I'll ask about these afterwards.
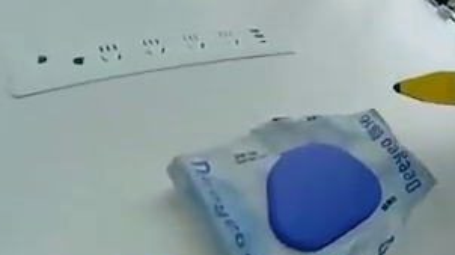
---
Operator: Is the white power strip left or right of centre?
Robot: left
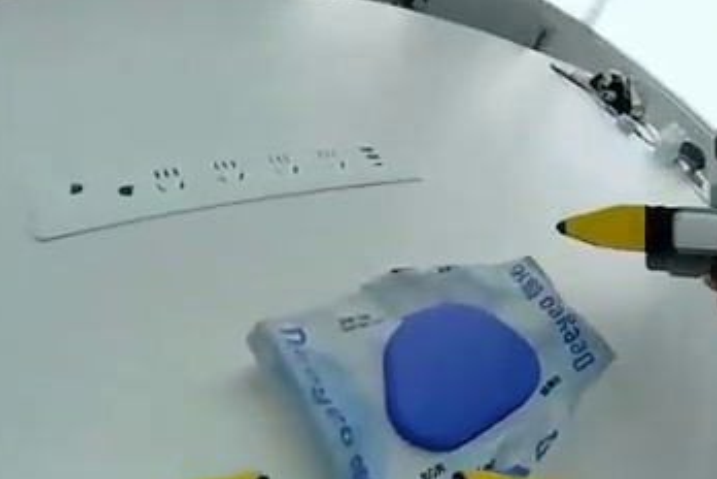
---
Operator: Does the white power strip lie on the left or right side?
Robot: left
